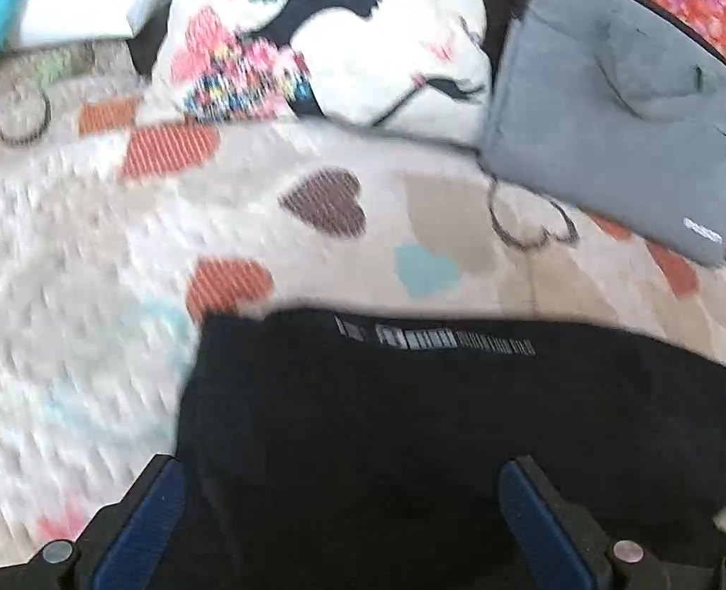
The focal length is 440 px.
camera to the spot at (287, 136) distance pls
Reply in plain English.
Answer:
The camera is separated from the spot at (287, 136) by 402 millimetres.
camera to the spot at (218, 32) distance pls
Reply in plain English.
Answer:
The camera is separated from the spot at (218, 32) by 356 millimetres.
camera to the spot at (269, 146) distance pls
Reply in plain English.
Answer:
The camera is separated from the spot at (269, 146) by 388 millimetres.
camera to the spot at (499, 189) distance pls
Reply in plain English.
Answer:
The camera is separated from the spot at (499, 189) by 427 millimetres.
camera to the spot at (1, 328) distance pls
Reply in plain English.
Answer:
The camera is separated from the spot at (1, 328) by 208 millimetres.
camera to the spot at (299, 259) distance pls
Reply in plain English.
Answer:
The camera is separated from the spot at (299, 259) by 311 millimetres.
